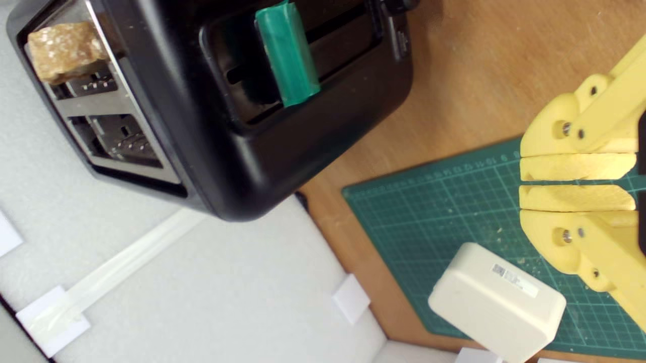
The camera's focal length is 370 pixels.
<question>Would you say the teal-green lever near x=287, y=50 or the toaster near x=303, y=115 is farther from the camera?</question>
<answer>The toaster is farther.</answer>
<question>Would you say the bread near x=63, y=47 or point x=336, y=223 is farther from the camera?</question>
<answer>Point x=336, y=223 is farther.</answer>
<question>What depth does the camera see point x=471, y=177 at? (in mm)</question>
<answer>Close to 476 mm.</answer>
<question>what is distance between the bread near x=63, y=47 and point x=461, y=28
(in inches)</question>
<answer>About 14.2 in.</answer>
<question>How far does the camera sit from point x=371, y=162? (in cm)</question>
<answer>Looks like 58.0 cm.</answer>
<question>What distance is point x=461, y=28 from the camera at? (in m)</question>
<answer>Somewhere near 0.391 m.</answer>
